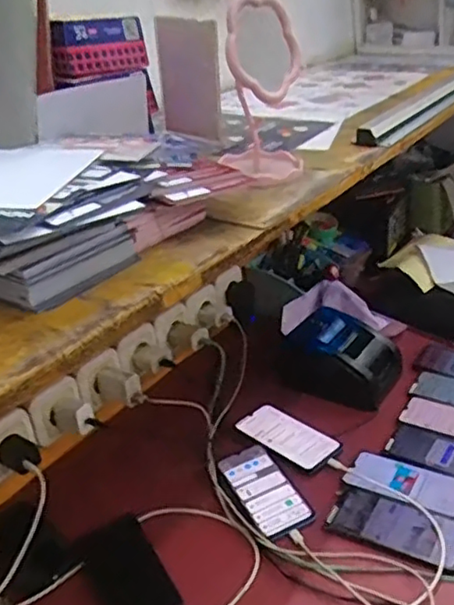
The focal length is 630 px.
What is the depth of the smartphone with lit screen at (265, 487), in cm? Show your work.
Endpoints: (233, 454), (292, 530)
True span ≈ 13.1 cm
Span in the image = √((292 - 233)² + (530 - 454)²) = 96 px
Depth = focal length × true span / span in the image = 630 × 13.1 / 96 = 86.0 cm
